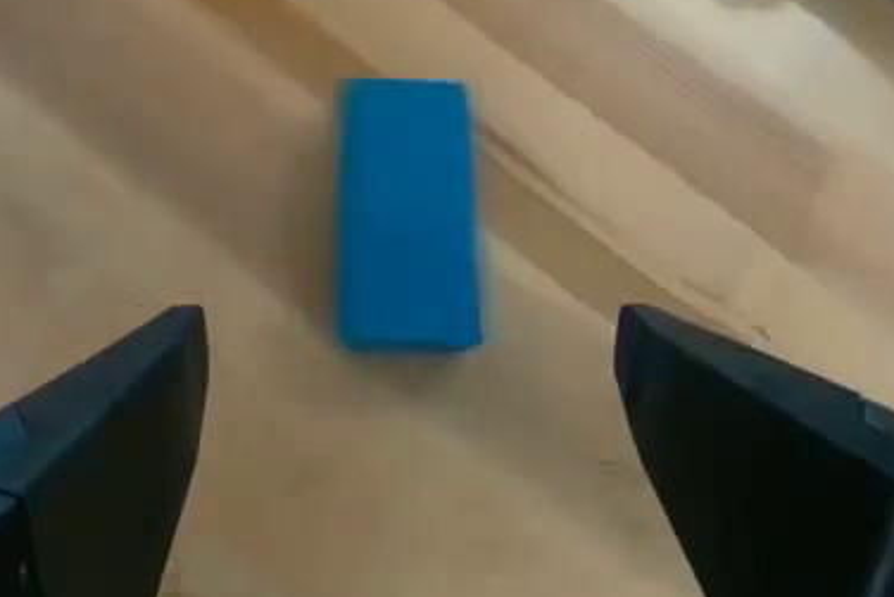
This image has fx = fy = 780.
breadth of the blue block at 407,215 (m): 0.031
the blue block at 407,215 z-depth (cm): 16.7
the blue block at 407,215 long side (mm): 61
